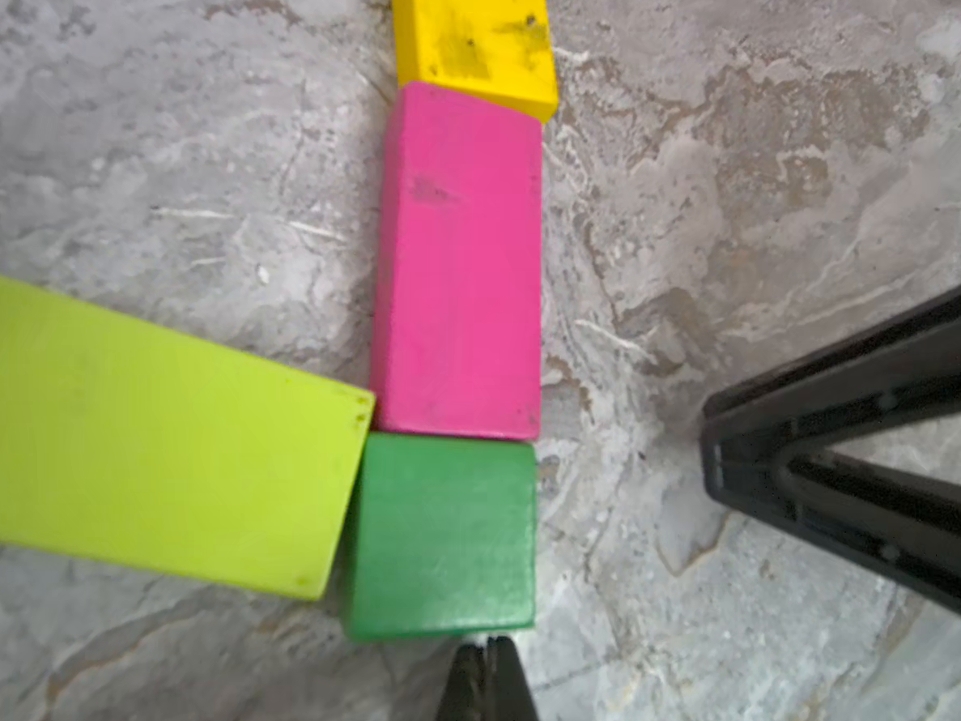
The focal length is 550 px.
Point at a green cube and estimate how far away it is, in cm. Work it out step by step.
Location: (442, 535)
Opposite edges: (344, 536), (536, 539)
Span in pixels = sqrt((536 - 344)^2 + (539 - 536)^2) = 192 px
Actual span ≈ 3.1 cm
Distance = focal length * actual span / span in pixels = 550 * 3.1 / 192 = 8.9 cm
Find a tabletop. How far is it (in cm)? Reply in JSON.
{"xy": [731, 110], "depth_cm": 15.2}
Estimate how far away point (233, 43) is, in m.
0.10
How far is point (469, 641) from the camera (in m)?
0.10
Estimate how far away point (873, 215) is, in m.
0.17
